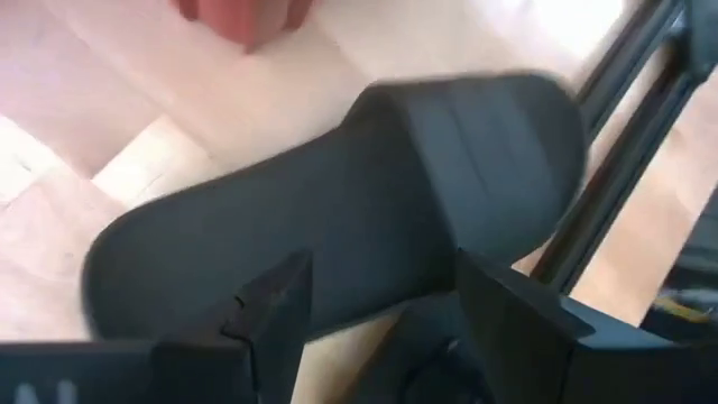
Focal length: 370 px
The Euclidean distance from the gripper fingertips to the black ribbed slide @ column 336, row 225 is 68 millimeters.
